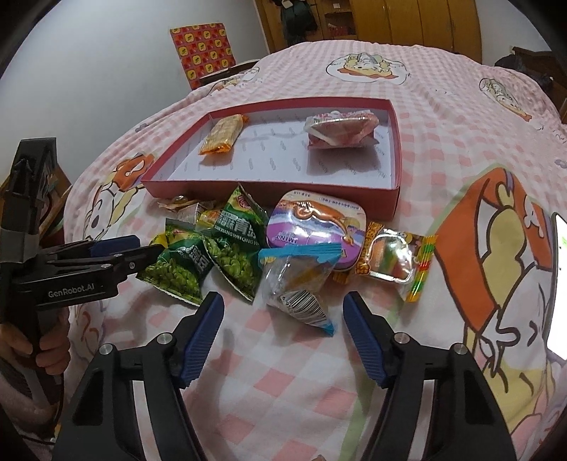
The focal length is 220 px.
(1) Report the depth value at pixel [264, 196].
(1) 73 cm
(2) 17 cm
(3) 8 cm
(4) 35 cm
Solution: 2
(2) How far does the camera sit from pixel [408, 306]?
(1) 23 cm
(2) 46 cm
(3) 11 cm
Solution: 3
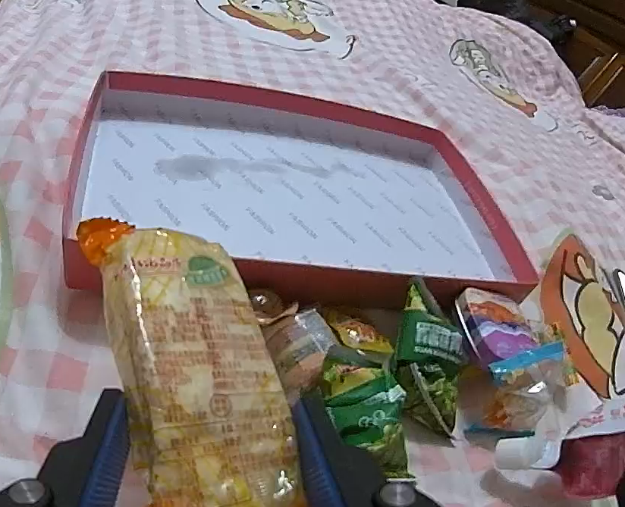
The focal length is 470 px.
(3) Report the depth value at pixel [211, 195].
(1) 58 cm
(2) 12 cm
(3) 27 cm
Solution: 3
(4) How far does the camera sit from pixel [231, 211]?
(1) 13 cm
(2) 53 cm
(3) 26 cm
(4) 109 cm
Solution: 3
